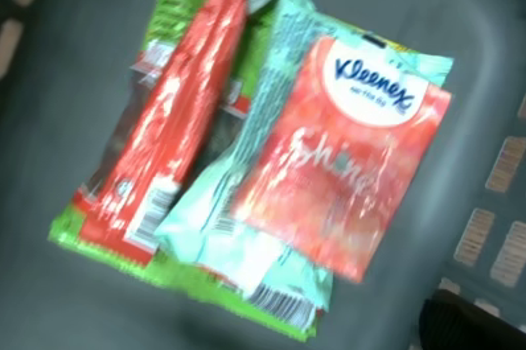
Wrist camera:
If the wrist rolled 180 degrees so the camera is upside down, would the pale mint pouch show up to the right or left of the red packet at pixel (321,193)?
right

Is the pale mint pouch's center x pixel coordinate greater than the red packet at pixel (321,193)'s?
no

